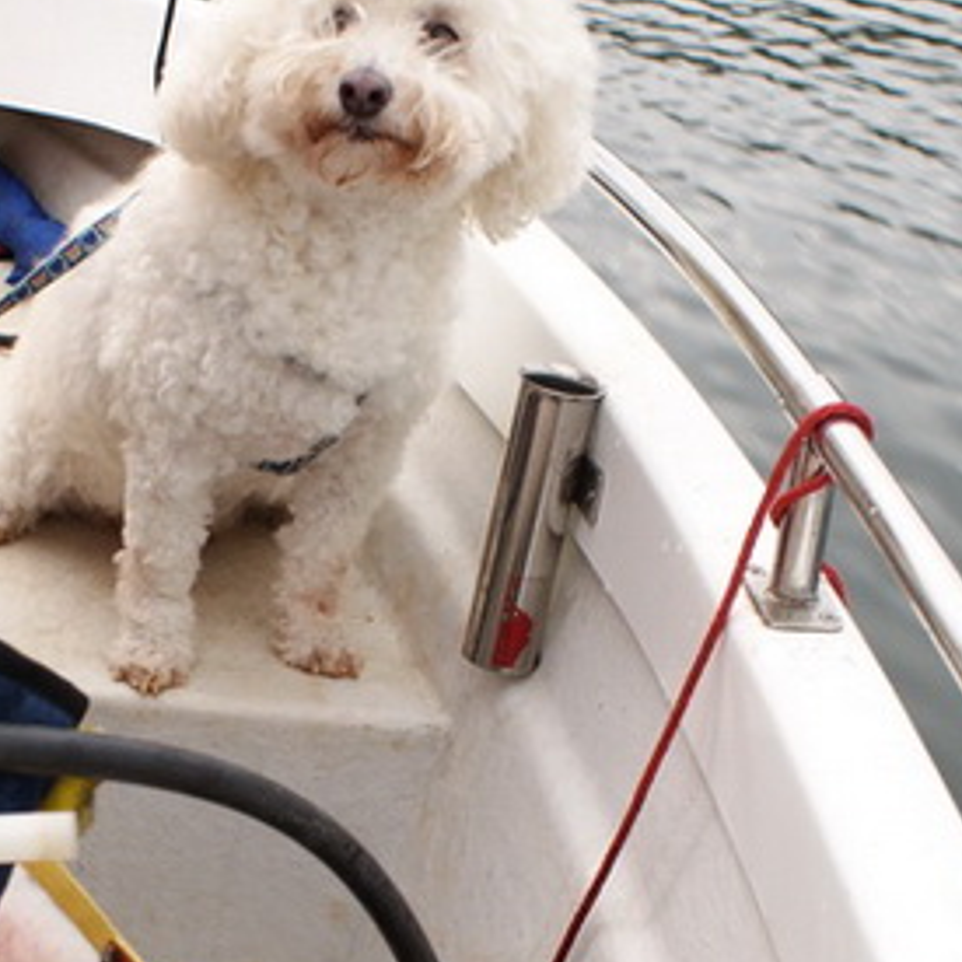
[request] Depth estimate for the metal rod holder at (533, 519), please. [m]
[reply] 1.305 m
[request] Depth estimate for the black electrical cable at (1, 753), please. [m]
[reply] 0.698 m
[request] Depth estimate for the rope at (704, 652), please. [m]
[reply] 1.044 m
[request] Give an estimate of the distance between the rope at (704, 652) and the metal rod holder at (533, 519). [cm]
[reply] 27.8 cm
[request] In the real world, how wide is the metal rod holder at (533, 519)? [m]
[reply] 0.049 m
